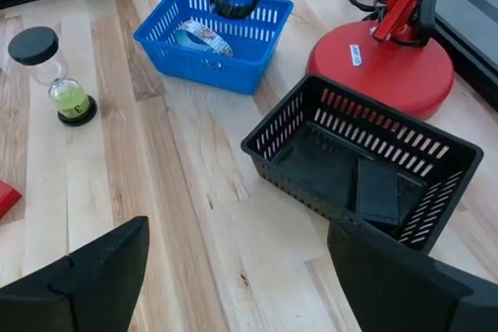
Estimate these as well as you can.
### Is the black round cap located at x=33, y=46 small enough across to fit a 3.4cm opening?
Nope.

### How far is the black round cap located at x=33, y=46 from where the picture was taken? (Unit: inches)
11.6

